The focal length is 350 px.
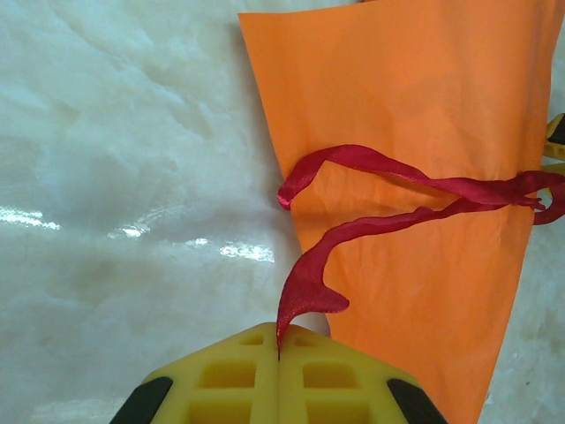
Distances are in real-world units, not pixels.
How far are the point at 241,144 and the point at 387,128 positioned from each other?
4.27 inches

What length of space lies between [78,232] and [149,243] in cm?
3.5

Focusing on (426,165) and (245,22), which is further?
(426,165)

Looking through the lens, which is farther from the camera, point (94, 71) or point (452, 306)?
point (452, 306)

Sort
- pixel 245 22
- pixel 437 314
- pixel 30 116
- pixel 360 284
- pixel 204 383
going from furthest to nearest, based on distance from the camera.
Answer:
pixel 437 314, pixel 360 284, pixel 245 22, pixel 30 116, pixel 204 383

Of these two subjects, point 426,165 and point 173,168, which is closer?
point 173,168

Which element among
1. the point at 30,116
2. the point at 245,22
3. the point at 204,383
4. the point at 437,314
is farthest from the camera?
the point at 437,314

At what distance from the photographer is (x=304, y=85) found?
220 millimetres

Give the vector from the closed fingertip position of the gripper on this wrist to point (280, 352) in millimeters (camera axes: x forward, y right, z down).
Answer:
(-19, 0, -5)

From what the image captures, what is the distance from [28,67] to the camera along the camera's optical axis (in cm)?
16.5

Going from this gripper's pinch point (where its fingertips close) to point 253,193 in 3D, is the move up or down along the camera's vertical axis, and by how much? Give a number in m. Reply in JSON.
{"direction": "up", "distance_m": 0.048}

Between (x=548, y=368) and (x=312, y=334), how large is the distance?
46.2cm

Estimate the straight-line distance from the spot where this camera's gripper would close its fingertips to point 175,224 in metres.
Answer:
0.123

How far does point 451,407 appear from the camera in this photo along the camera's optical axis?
0.916 feet

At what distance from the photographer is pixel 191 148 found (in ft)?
0.663

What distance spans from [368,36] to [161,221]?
7.31 inches

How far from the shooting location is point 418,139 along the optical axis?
0.258m

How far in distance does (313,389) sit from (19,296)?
165 millimetres

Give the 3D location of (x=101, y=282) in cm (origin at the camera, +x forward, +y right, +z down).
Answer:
(18.0, -9.1, 3.5)

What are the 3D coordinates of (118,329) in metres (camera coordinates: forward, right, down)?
(0.184, -0.084, 0.061)

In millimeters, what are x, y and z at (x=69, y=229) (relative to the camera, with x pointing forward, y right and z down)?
(173, -104, 7)

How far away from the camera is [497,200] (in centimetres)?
28.4

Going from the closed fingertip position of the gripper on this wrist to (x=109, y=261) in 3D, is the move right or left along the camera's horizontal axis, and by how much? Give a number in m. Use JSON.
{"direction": "left", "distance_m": 0.089}

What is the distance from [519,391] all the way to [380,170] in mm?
312

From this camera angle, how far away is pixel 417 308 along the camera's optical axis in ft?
0.875

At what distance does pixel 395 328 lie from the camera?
0.846 ft

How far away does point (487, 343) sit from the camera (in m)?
0.297
